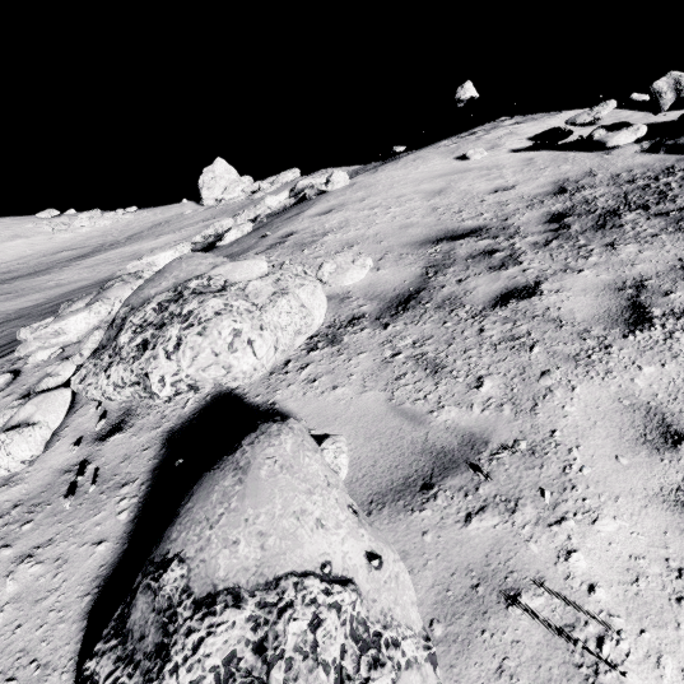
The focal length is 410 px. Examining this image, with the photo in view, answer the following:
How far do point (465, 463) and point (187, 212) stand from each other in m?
31.7

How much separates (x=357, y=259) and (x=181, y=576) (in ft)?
9.54

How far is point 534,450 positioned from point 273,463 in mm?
1500

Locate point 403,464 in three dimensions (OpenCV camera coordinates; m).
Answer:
(0.38, 0.76, 2.51)

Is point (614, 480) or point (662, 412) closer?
point (614, 480)

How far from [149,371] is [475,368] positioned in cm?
245

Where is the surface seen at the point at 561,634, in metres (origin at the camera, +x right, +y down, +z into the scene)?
(0.85, 1.13, 1.54)

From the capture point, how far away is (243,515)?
6.33 feet

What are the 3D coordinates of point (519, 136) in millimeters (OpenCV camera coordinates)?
(4837, -5583, 11063)

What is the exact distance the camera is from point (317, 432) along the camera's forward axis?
2979 millimetres

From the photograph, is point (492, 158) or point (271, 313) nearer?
point (271, 313)

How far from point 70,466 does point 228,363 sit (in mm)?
1781

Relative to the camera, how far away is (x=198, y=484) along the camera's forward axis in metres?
2.23

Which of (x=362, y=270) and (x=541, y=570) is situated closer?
(x=541, y=570)

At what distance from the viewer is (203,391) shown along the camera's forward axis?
12.7 ft

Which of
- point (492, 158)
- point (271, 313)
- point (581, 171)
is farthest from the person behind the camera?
point (492, 158)

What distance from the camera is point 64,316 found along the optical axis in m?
5.58

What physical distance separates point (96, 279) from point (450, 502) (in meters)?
16.5

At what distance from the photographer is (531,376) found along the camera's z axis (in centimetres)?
291

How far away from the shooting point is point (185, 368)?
2.93 metres

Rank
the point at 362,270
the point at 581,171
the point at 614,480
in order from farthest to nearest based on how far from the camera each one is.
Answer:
the point at 581,171
the point at 362,270
the point at 614,480

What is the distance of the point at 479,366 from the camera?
125 inches

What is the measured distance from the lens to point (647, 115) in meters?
10.8
